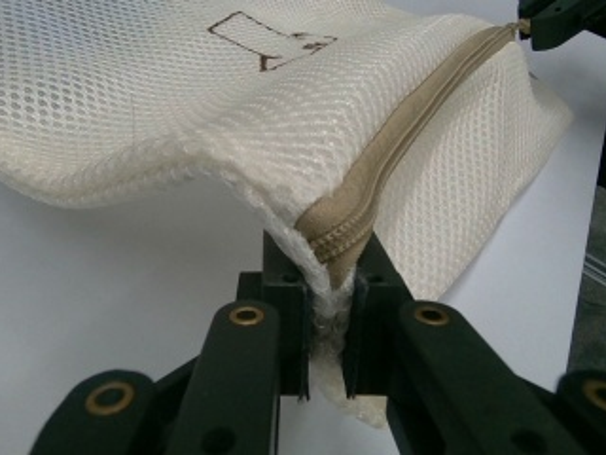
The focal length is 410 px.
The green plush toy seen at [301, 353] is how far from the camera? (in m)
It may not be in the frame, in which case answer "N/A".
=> N/A
I want to know how far the zipper seen at [400, 143] is from the camera. (in m)
It may not be in the frame, in which case answer "N/A".
=> 0.151 m
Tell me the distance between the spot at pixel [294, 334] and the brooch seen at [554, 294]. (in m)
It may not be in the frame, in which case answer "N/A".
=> N/A
